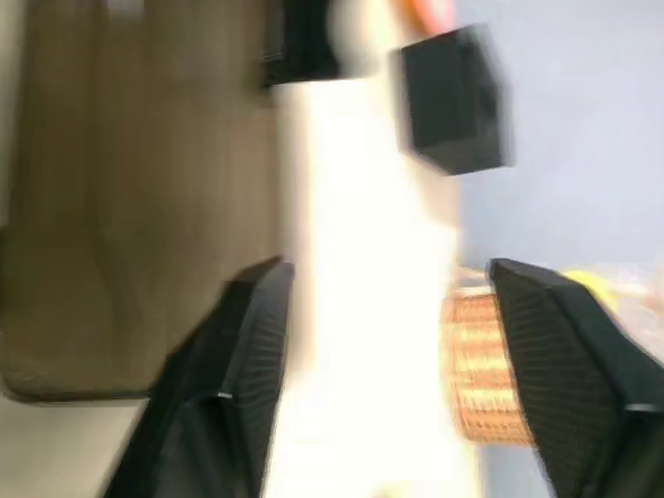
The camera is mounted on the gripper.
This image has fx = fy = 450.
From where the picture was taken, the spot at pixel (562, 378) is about 7 cm away.
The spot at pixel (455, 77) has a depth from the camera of 42 cm.
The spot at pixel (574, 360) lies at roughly 7 cm from the camera.
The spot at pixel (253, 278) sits 8 cm from the camera.
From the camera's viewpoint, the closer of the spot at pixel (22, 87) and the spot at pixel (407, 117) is the spot at pixel (22, 87).
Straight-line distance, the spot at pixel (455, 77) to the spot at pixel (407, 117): 6 cm.
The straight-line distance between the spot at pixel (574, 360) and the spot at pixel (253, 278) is 5 cm.
